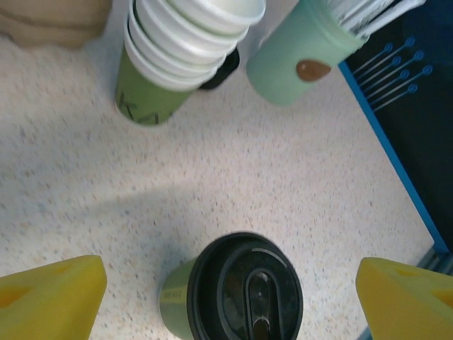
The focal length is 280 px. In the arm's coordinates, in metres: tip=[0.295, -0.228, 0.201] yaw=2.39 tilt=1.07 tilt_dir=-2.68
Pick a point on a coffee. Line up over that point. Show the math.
Coffee: at (241, 290)
Spot straight below the gripper: (112, 295)
Gap right in the picture ≈ 0.053 m
Gap up in the picture ≈ 0.000 m
Picture right, in the arm's axes = (cos(yaw), sin(yaw)) = (cos(2.39), sin(2.39)) = (-0.731, 0.683)
Picture up, in the arm's axes = (-sin(yaw), cos(yaw)) = (-0.683, -0.731)
Move = gap right · picture right + gap up · picture up = 0.053 · (-0.731, 0.683) + 0.000 · (-0.683, -0.731) = (-0.039, 0.036) m
Target = tip + move = (0.295, -0.228) + (-0.039, 0.036) = (0.256, -0.192) m
Length of the move = √((-0.039)² + 0.036²) = 0.053 m
Lined up before moving (within 0.02 m)? 0.053 ≥ 0.02, so no
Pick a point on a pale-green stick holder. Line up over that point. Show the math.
Pale-green stick holder: at (304, 49)
Spot straight below the gripper: (112, 295)
Gap right in the picture ≈ 0.170 m
Gap up in the picture ≈ 0.310 m
Picture right, in the arm's axes = (cos(yaw), sin(yaw)) = (cos(2.39), sin(2.39)) = (-0.731, 0.683)
Picture up, in the arm's axes = (-sin(yaw), cos(yaw)) = (-0.683, -0.731)
Move = gap right · picture right + gap up · picture up = 0.170 · (-0.731, 0.683) + 0.310 · (-0.683, -0.731) = (-0.336, -0.110) m
Target = tip + move = (0.295, -0.228) + (-0.336, -0.110) = (-0.041, -0.338) m
Length of the move = √((-0.336)² + (-0.110)²) = 0.354 m
Lined up before moving (within 0.02 m)? 0.354 ≥ 0.02, so no
